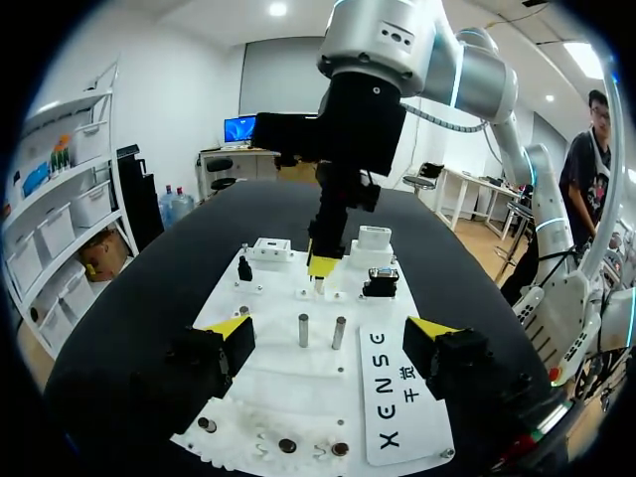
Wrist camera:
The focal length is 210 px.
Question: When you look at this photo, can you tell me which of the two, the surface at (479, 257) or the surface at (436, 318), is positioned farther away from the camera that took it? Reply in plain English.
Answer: Comparing the surface at (436, 318) and the surface at (479, 257), the more distant object is the surface at (479, 257).

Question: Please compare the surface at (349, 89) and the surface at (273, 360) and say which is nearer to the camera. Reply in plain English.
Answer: Of the surface at (349, 89) and the surface at (273, 360), the one in front from the camera's view is the surface at (349, 89).

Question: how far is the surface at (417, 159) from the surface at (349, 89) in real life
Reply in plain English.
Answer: The surface at (349, 89) and the surface at (417, 159) sit about 283.3 cm from each other.

